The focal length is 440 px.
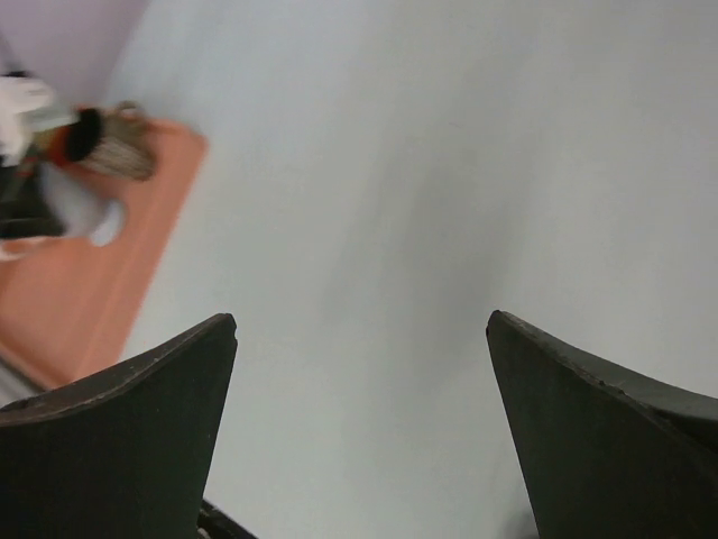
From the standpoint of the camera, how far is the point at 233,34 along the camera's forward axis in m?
0.58

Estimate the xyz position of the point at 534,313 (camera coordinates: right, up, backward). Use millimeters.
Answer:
(148, -36, -380)

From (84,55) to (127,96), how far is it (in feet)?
0.37

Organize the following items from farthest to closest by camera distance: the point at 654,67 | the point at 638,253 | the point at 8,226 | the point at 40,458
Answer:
the point at 8,226, the point at 654,67, the point at 638,253, the point at 40,458

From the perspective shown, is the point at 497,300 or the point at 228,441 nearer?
the point at 497,300

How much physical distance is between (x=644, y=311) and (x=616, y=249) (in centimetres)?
5.5

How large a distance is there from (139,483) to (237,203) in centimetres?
46.0

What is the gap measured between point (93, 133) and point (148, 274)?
173 millimetres

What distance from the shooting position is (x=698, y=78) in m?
0.38

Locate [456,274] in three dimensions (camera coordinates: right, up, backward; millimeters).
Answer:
(86, -2, -411)

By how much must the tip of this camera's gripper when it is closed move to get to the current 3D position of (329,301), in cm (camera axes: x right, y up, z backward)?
(-3.4, -1.3, -29.9)

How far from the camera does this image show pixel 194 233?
1.736 feet

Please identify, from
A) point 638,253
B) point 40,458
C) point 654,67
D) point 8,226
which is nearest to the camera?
point 40,458

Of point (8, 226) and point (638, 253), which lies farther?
point (8, 226)

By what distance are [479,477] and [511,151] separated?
11.70 inches

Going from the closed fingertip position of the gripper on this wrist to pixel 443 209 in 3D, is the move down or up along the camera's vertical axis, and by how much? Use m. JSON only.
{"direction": "up", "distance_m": 0.078}

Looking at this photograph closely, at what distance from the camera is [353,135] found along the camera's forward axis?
19.02 inches

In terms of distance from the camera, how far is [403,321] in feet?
1.37

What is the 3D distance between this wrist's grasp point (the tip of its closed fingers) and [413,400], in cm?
27.3

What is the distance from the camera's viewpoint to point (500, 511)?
1.168 ft

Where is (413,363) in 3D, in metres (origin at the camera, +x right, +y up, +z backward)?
(0.046, -0.084, -0.407)

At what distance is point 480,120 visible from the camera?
1.433 ft

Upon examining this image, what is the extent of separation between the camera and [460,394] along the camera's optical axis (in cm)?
38.6

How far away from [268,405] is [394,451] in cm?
13.7

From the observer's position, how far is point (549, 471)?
3.97 inches

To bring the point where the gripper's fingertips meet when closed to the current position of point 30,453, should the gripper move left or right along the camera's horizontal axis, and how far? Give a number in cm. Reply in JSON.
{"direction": "left", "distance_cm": 4.4}

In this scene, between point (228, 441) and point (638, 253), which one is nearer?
point (638, 253)
